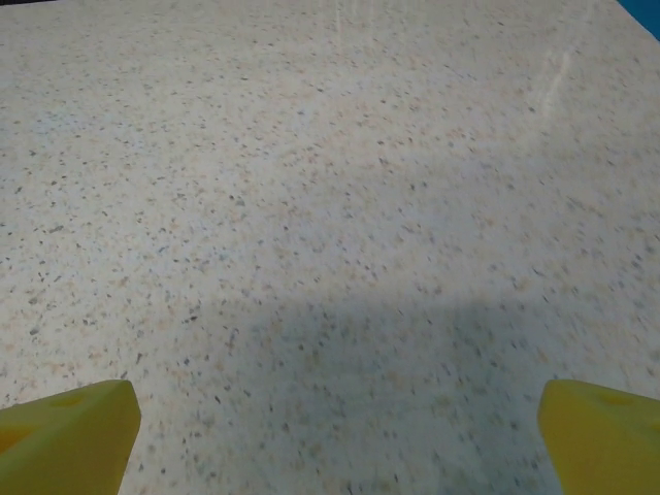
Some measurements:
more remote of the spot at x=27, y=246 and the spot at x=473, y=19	The spot at x=473, y=19.
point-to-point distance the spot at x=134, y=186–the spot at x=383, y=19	23.4 cm.
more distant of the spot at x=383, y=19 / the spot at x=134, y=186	The spot at x=383, y=19.
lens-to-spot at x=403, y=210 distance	21.2 cm.
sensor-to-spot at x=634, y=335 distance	16.7 cm.
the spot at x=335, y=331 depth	17.7 cm.
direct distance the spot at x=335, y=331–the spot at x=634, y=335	12.6 cm.
